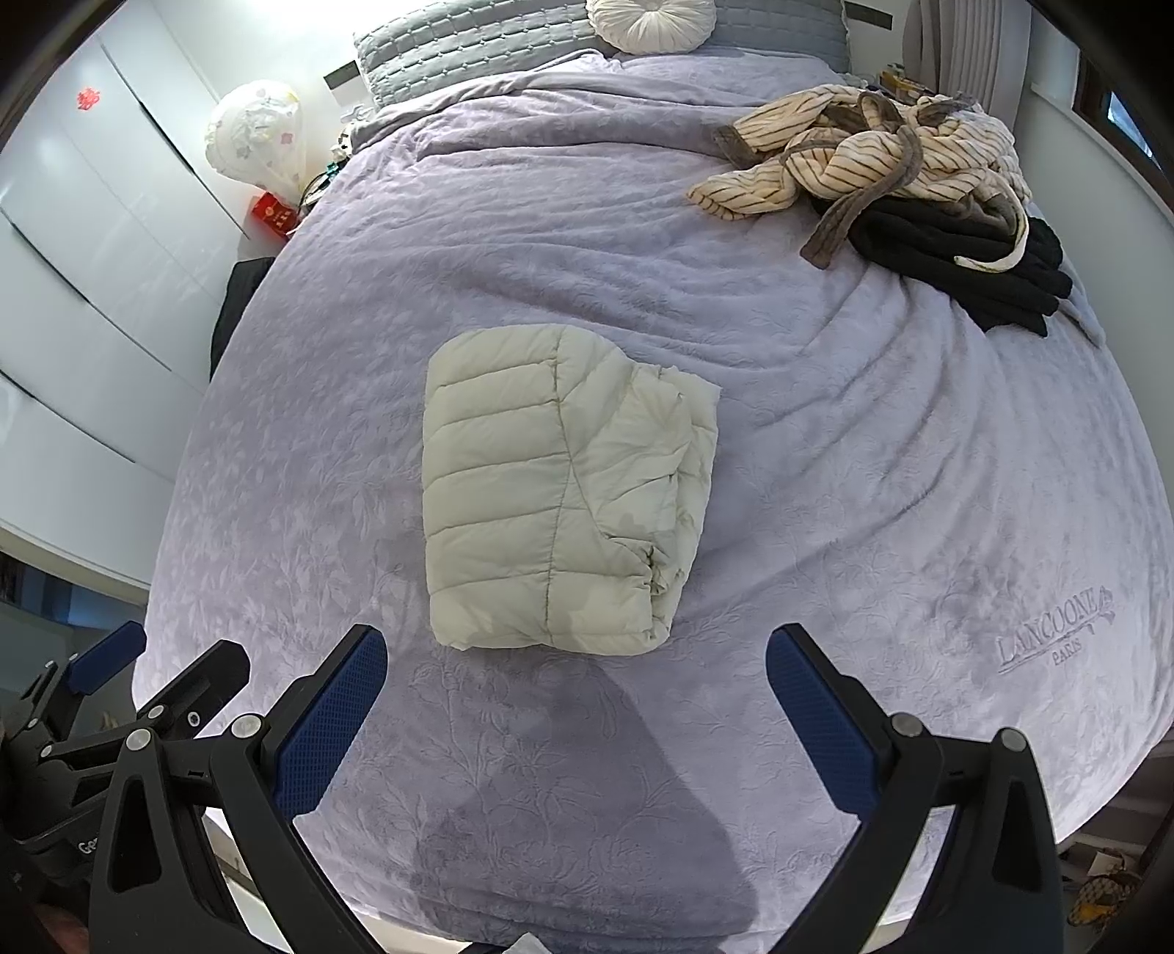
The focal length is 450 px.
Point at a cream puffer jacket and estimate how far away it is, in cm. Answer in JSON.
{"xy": [569, 459], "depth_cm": 35.5}
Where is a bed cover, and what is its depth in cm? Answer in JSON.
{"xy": [943, 494], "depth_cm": 29.7}
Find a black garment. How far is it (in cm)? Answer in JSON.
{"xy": [907, 236], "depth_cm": 35.7}
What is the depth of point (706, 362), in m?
0.404
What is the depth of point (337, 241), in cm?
76.9
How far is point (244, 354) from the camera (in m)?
0.664
